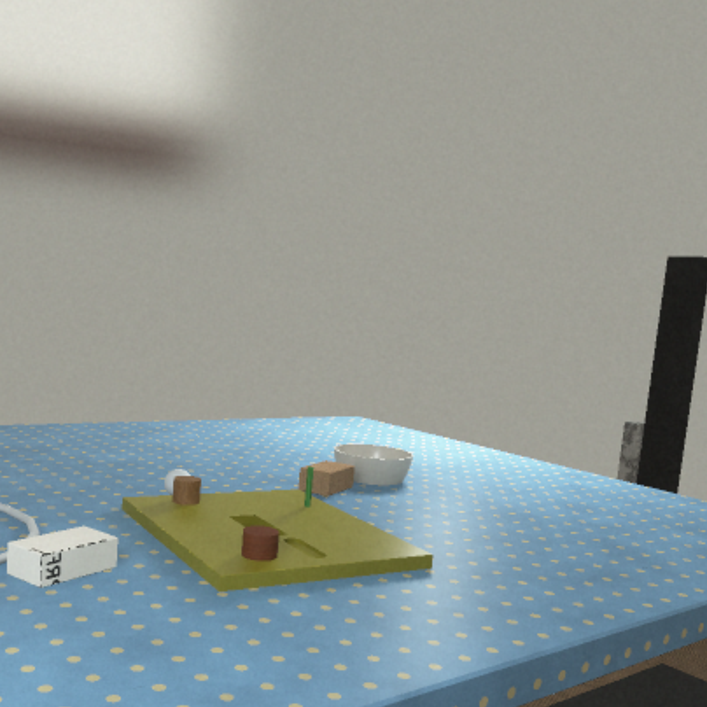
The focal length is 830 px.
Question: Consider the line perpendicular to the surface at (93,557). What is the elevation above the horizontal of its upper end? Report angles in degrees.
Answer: 0 degrees

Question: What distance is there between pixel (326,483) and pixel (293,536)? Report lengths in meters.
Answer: 0.19 meters

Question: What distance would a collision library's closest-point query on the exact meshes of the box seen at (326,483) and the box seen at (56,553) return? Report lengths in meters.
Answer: 0.29 meters

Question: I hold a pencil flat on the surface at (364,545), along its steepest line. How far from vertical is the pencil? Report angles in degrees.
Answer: 90 degrees

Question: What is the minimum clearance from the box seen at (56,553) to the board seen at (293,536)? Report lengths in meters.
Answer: 0.05 meters

